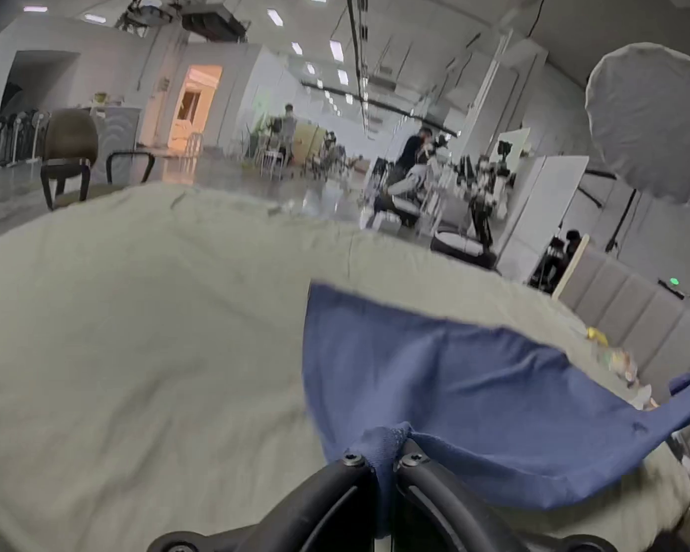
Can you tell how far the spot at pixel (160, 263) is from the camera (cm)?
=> I'd say 44.8 centimeters.
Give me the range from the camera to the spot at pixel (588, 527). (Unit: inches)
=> 6.0 inches.
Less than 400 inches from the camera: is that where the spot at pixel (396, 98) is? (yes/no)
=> yes
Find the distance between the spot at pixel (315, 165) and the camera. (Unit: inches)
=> Close to 263.7 inches.
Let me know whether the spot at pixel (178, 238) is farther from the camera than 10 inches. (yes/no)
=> yes
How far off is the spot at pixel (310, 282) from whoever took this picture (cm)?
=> 52.2 centimeters.
